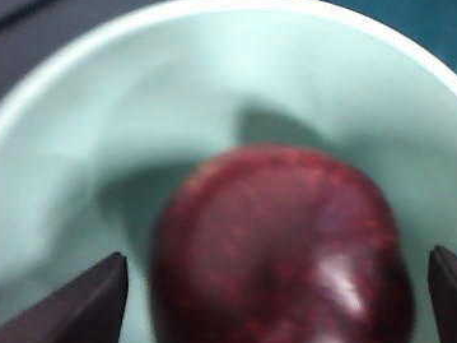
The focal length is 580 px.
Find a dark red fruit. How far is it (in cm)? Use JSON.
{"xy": [284, 295], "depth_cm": 10.4}
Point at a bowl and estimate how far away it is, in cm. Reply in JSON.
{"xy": [63, 180], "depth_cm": 13.7}
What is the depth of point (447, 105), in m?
0.133
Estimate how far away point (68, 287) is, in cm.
10.4
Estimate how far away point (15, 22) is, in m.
0.169
